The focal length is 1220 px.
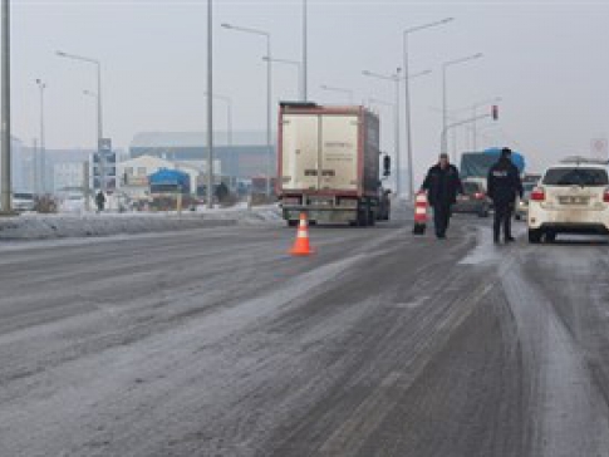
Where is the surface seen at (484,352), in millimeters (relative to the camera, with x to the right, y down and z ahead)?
(1223, 843, 8350)

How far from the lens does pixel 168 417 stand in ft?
20.0

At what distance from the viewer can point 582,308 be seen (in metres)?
11.2

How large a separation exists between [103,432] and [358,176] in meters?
28.4

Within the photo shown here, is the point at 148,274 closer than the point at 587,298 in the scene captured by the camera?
No

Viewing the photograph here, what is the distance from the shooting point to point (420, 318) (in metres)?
10.3

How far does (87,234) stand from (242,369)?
22.7 meters

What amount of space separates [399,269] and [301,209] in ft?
60.2

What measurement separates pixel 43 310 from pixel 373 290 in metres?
3.62

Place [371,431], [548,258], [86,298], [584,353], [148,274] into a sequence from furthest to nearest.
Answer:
[548,258] > [148,274] > [86,298] > [584,353] > [371,431]

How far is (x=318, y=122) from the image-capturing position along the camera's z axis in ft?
111

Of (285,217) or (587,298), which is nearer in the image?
(587,298)

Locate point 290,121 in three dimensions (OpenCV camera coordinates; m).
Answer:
(-0.38, -2.98, 34.00)

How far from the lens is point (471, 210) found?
1911 inches

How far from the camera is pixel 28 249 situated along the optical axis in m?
22.9

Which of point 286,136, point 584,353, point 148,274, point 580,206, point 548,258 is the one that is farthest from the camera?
point 286,136

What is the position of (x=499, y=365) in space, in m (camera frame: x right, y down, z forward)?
(1.23, 0.87, 7.76)

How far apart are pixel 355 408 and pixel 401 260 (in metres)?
11.5

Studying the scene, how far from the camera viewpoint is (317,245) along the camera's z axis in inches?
910

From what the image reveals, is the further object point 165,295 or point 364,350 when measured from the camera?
point 165,295

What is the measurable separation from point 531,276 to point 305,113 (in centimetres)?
1965

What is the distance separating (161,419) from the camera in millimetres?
6016

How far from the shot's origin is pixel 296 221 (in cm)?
3519
